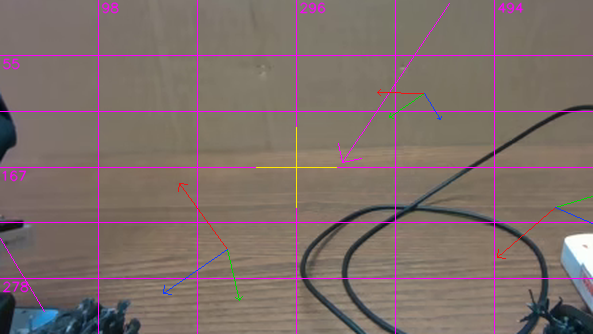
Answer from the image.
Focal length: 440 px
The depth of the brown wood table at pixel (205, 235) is 471 millimetres.
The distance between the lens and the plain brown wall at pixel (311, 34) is 577 millimetres.
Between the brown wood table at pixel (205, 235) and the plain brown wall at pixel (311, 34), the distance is 292 millimetres.
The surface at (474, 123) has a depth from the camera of 591 millimetres.
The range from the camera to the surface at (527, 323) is 308 millimetres.
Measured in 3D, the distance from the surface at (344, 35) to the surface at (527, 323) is 403 millimetres.
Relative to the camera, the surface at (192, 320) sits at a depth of 362 millimetres.
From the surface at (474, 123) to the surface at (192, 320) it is 443 millimetres.
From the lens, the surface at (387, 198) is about 497 millimetres away.
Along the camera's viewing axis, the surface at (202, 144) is 675 millimetres out.
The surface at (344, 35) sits 570 millimetres from the camera.
